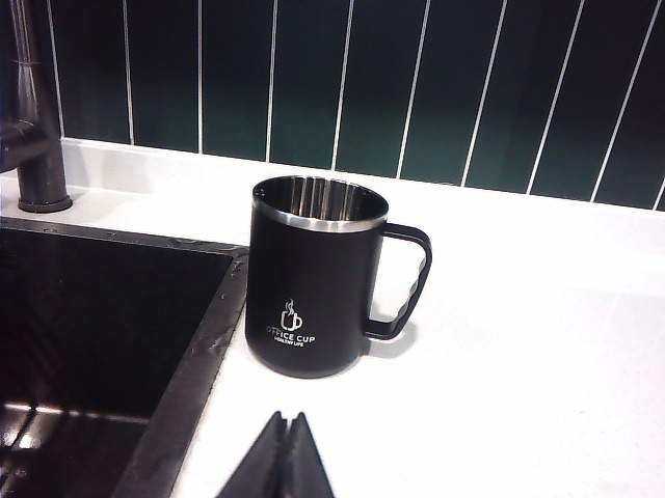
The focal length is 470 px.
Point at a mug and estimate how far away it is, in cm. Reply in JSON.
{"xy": [319, 228], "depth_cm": 25.4}
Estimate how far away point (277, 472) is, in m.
0.09
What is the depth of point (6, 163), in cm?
41.7
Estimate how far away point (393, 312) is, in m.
0.39
